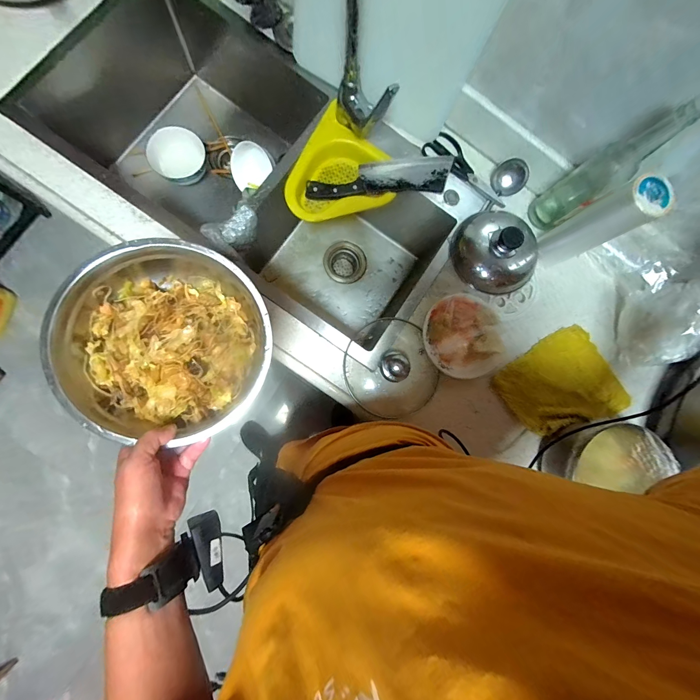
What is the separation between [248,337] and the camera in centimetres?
39.9

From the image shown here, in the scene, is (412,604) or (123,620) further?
(123,620)

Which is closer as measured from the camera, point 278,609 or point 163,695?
point 278,609

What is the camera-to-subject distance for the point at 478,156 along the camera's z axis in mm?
674

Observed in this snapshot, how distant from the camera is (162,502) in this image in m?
0.297

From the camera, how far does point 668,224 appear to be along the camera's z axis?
1.878 feet

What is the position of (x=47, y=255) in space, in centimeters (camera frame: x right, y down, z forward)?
(-128.1, -39.9, 131.3)

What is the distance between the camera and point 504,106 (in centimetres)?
58.5

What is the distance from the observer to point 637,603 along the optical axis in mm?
161

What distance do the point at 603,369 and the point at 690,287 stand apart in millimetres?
207

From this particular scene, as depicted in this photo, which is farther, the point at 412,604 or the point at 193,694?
the point at 193,694

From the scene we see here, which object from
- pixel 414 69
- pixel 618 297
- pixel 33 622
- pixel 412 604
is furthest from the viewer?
pixel 33 622

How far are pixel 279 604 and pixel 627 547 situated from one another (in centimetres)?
21.7

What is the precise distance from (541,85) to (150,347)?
2.420ft

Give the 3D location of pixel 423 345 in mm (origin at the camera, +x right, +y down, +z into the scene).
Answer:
(139, -8, 588)

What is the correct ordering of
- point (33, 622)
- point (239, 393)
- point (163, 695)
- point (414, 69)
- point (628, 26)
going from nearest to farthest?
point (163, 695) < point (239, 393) < point (628, 26) < point (414, 69) < point (33, 622)

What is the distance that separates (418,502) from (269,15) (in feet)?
2.900

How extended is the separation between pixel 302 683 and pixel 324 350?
1.482 feet

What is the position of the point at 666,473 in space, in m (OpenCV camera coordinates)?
(0.525, 0.204, 0.515)

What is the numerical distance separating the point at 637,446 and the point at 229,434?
1247 millimetres

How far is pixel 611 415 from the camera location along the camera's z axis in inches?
24.45

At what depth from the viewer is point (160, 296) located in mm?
364

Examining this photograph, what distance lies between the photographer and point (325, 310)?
798 mm
